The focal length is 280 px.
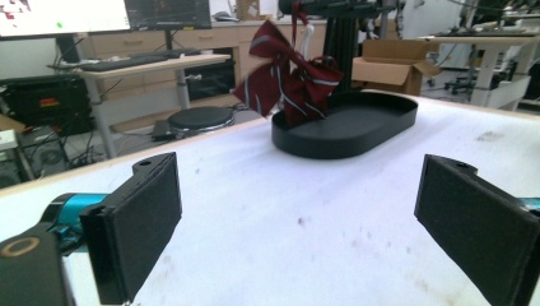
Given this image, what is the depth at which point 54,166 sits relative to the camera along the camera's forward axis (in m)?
1.336

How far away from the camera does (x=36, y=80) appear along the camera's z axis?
208.3 centimetres

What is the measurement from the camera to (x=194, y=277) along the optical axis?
7.75 inches

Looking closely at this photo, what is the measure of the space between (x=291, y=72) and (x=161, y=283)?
332mm

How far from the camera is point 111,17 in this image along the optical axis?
4.745ft

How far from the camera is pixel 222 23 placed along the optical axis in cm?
260.3

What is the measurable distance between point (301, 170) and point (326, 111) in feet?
0.779

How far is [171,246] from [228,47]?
9.012ft

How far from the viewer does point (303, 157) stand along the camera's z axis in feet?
1.207

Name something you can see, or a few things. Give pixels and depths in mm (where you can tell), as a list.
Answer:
- bow tie (287, 70)
- tray (357, 124): 483 mm

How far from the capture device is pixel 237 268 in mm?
203

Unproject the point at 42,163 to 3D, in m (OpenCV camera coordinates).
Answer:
(-1.082, 0.051, 1.303)

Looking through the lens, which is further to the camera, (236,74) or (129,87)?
(236,74)

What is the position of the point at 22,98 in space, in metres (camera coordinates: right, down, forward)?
(-1.861, -0.407, 2.060)

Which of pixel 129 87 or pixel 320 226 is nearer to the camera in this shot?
pixel 320 226

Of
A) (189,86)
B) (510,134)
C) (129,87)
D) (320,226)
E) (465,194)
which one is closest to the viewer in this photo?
(465,194)

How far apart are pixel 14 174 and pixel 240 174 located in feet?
4.111

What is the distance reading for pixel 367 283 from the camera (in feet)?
0.614
